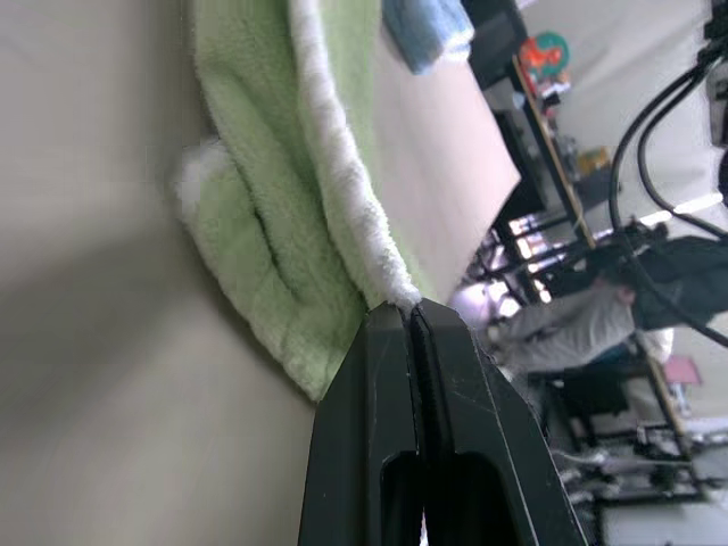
(1) How far off is point 353,231 from whoever took this picture?
Solution: ~4 inches
(2) Tell me how far into the scene point 19,44 sits, measured from the camera.
Solution: ~4 inches
(3) Please report the distance between the lens and point 143,258.
Solution: ~5 inches
(4) Point 411,332 is it farther from camera than point 126,82?
Solution: no
(5) What depth does the camera see point 411,299 at?
Solution: ~4 inches
(6) camera to point 138,63 distance pls
Solution: ~5 inches
(7) What's the length of the vector from point 411,332 to point 353,231?
Solution: ~1 inch
